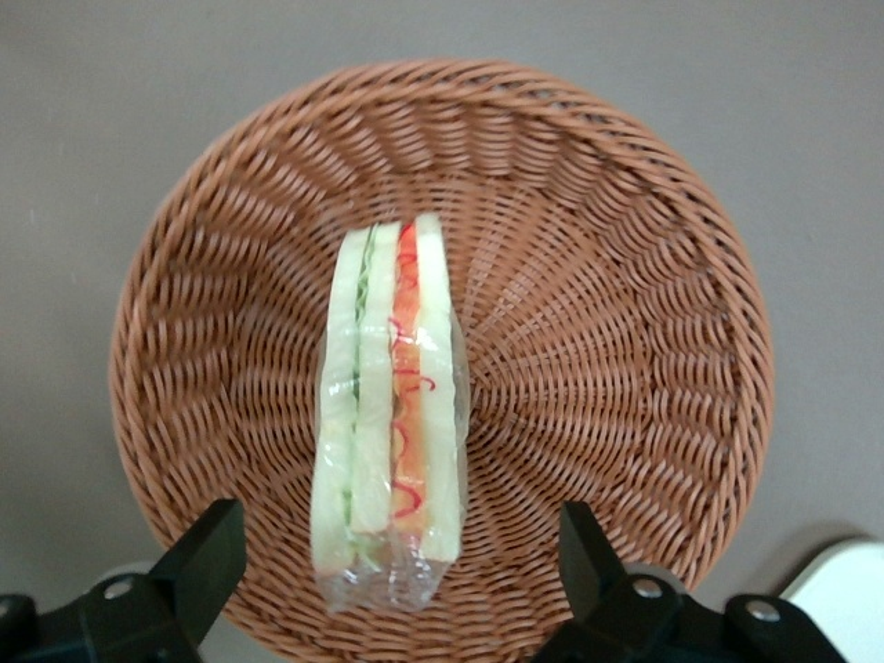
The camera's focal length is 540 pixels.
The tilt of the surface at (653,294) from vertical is 24°.
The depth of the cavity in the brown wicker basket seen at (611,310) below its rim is 0.046 m.
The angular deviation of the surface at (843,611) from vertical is 90°.
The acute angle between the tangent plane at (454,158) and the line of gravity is 31°.
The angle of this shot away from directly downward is 9°.
